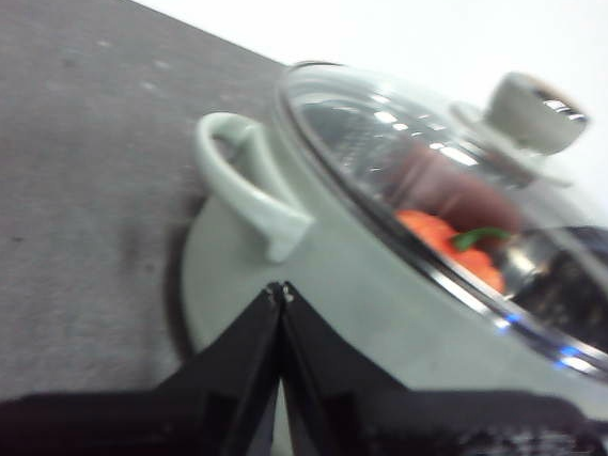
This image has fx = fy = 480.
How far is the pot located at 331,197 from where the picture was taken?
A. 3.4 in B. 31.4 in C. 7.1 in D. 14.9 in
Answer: C
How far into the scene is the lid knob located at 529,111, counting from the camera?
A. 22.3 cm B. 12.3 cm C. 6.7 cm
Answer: A
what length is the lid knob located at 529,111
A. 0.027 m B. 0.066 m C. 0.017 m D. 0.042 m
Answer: D
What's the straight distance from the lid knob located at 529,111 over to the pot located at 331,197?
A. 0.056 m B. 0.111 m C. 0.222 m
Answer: B
